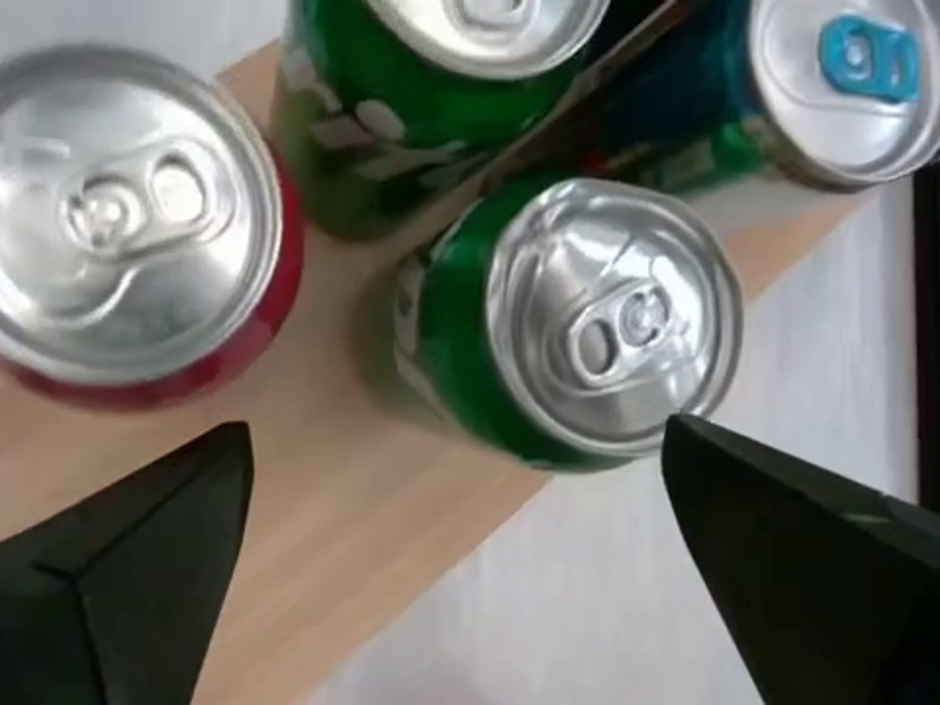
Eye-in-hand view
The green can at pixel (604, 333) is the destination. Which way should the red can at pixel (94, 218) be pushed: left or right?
right
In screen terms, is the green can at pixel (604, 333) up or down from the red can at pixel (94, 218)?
down
